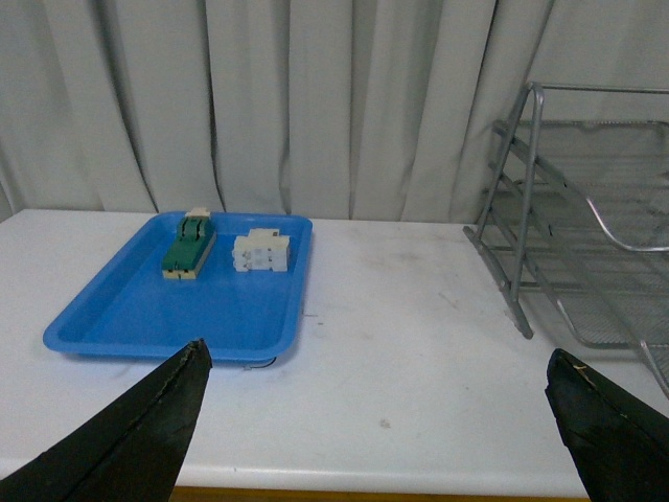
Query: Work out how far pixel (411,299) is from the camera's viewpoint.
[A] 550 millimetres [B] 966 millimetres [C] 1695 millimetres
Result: [A]
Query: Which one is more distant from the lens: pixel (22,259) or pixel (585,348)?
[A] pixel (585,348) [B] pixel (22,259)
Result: [B]
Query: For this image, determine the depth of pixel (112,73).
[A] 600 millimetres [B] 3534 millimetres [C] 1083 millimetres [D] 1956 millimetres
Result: [A]
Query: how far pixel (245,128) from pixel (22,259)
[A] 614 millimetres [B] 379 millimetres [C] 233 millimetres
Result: [B]
